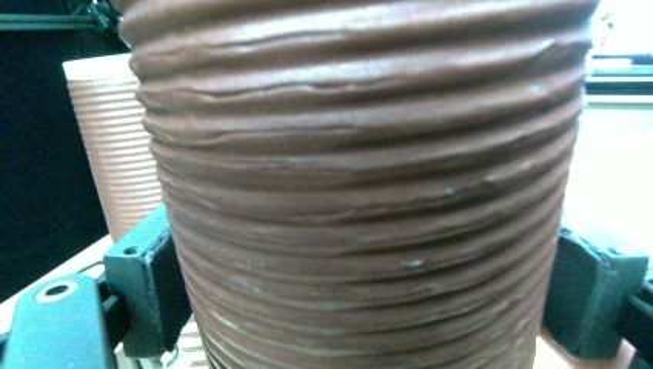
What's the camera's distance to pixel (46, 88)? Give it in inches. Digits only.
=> 41.1
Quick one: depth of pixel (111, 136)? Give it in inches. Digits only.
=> 6.8
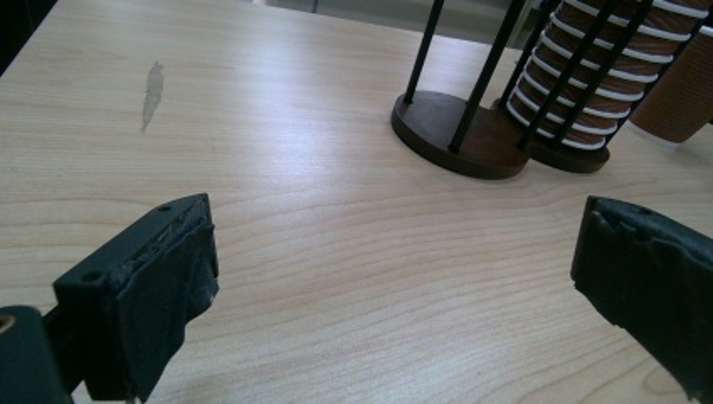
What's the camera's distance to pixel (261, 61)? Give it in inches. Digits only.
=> 11.9
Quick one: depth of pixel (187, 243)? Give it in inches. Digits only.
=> 2.9
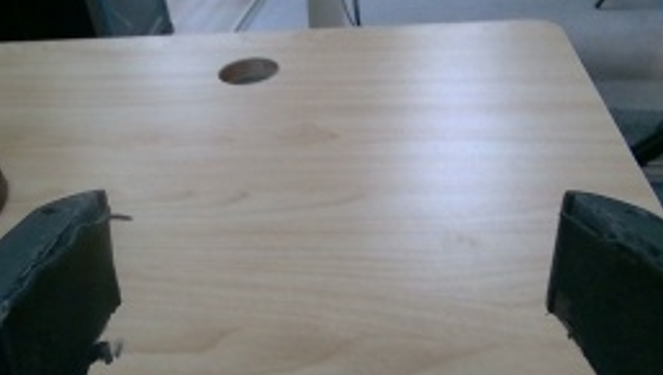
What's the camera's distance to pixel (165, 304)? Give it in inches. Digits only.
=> 10.0
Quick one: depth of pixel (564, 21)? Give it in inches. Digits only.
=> 81.9
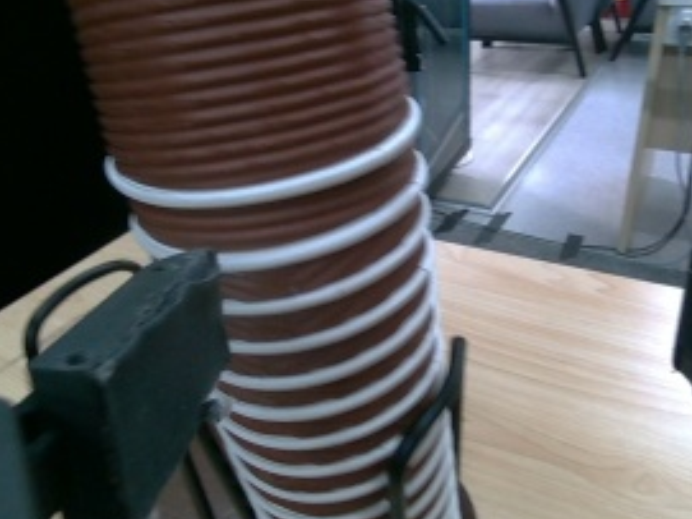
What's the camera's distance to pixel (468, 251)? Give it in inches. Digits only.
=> 19.2
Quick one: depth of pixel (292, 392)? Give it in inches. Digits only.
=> 6.4
